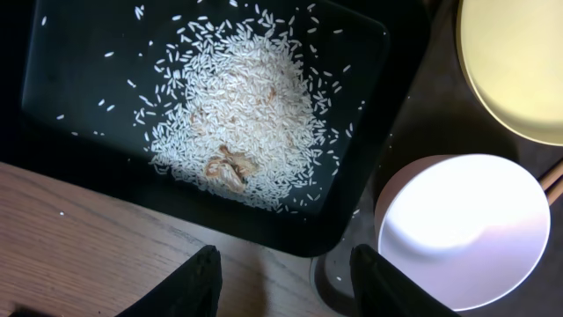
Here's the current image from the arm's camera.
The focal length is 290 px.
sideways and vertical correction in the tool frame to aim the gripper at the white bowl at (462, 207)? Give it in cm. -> right: 15.3 centimetres; down: 7.1 centimetres
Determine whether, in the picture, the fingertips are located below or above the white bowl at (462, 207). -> below
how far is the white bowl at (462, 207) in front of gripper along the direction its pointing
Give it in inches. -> 5.1 inches
